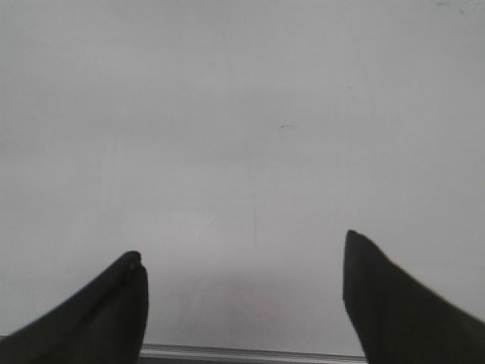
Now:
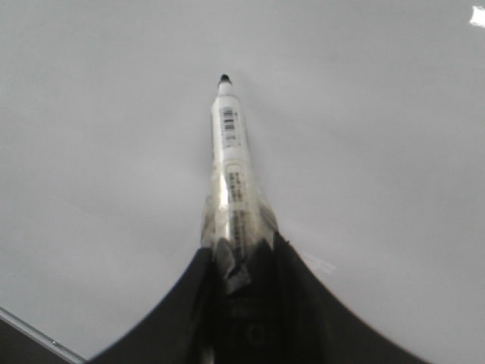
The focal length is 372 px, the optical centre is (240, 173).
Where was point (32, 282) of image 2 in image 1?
out of view
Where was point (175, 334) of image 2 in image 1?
on the gripper
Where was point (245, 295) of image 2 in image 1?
on the gripper
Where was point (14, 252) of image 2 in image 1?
out of view
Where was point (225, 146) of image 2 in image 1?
out of view
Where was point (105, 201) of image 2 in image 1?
out of view
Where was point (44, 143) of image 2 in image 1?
out of view
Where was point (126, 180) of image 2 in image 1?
out of view
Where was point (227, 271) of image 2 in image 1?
on the gripper
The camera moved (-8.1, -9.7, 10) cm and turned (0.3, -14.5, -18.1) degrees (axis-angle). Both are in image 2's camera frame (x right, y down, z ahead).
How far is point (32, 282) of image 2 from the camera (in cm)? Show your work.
In image 1: out of view, so can't triangulate
Estimated depth: about 36.2 cm
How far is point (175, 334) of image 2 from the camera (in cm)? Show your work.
In image 1: it moves with the camera, so can't triangulate
Estimated depth: about 7.0 cm
